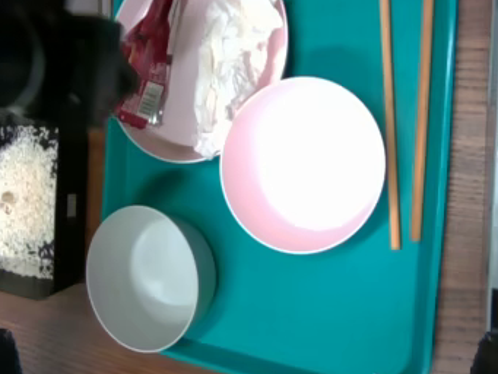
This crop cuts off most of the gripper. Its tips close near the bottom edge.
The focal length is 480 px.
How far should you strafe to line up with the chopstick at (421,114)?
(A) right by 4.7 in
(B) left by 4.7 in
A
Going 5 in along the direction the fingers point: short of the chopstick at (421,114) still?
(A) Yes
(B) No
A
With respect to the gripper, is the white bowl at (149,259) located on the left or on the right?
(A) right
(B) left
B
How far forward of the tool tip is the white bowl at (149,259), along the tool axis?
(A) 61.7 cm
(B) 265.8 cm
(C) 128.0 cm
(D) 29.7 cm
D
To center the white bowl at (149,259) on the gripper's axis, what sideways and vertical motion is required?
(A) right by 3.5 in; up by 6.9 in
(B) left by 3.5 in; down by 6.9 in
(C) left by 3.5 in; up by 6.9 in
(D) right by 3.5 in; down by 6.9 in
B
